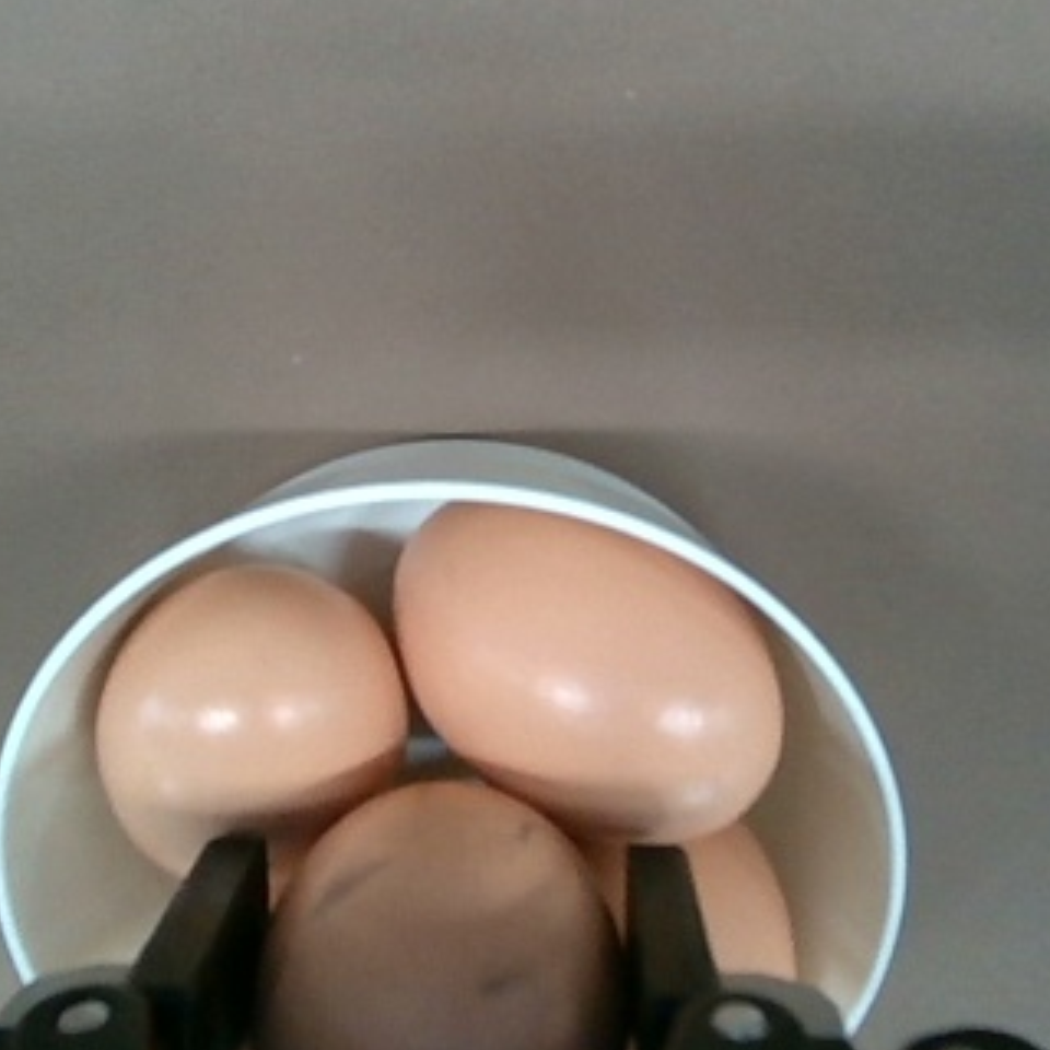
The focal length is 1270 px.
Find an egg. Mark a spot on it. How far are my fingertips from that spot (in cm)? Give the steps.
Where the fingertips would meet: at (449, 913), depth ≈ 16.4 cm
Egg: at (579, 661), depth ≈ 15.6 cm
Ahead = object depth - fingertip depth = 15.6 - 16.4 = -0.8 cm
Right of the fingertips ≈ 1.6 cm
Down from the fingertips ≈ -3.4 cm
Distance = √(ahead² + right² + down²) = √((-0.8)² + 1.6² + (-3.4)²) = 3.8 cm
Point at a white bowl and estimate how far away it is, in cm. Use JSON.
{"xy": [77, 897], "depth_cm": 17.7}
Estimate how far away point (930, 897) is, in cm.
22.2
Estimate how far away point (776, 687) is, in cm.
16.3
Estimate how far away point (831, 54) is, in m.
0.171
